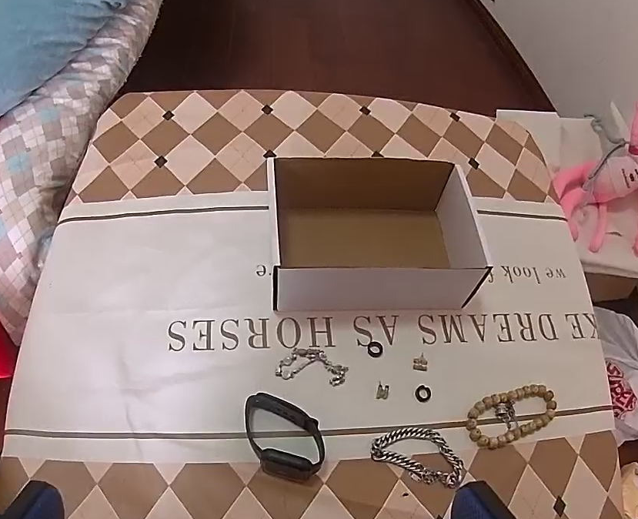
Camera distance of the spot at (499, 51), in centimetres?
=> 162.3 centimetres
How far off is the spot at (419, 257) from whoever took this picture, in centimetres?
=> 45.6 centimetres
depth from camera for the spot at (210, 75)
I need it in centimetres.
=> 133.6 centimetres
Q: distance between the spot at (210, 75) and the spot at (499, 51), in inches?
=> 42.9 inches
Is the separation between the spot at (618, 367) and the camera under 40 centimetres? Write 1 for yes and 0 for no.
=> 0
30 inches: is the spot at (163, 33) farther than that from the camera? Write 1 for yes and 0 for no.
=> 1
